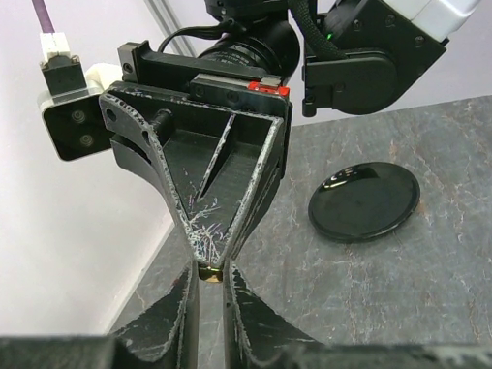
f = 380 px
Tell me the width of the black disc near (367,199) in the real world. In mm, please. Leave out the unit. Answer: 147
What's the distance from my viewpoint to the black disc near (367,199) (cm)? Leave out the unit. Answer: 53.4
